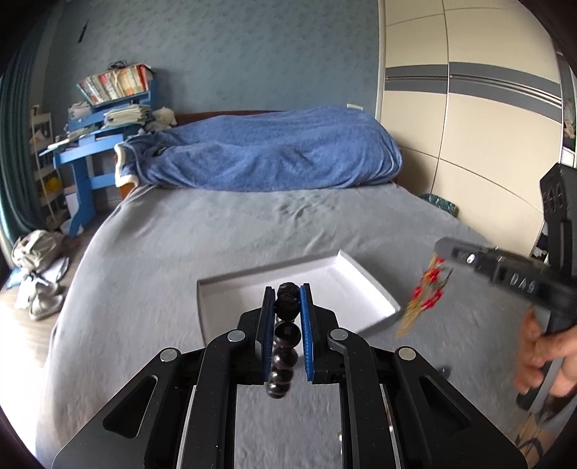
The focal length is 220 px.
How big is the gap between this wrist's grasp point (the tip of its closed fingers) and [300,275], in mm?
306

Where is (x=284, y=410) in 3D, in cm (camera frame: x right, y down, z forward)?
(-0.5, 20.6, 20.9)

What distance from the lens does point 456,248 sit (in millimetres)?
152

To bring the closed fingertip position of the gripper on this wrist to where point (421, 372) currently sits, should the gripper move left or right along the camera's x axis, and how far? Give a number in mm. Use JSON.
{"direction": "right", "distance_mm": 42}

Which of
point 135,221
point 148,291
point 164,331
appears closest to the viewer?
point 164,331

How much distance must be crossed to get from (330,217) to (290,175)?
360 mm

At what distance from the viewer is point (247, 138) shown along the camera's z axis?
103.3cm

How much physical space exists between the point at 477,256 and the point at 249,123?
1177 mm

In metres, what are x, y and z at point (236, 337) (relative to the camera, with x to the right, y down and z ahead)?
(-0.018, 0.035, 0.072)

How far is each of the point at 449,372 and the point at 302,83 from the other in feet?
6.310

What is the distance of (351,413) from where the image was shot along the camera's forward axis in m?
0.041

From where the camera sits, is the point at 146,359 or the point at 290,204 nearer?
the point at 146,359

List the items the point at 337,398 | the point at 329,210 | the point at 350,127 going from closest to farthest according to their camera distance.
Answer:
the point at 337,398
the point at 329,210
the point at 350,127

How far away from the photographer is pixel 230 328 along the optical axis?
0.316 meters

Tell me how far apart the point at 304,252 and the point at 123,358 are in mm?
434

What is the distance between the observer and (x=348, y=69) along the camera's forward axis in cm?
148.8

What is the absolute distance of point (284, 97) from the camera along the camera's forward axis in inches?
59.28

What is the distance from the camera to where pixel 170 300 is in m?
0.350

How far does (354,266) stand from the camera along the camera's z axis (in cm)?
42.2

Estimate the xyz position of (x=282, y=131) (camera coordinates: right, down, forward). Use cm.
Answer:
(-3.3, -55.3, 105.2)

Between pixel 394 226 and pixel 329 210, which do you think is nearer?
pixel 394 226

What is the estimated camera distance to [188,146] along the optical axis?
90.5cm

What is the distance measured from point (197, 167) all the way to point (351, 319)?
0.851 meters

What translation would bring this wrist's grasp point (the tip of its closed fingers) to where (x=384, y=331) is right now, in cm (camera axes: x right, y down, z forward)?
(15.6, 11.6, 18.6)

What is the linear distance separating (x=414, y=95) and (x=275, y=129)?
1.250 m

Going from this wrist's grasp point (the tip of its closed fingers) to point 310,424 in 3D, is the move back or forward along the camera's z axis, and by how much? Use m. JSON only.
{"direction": "forward", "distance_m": 0.061}
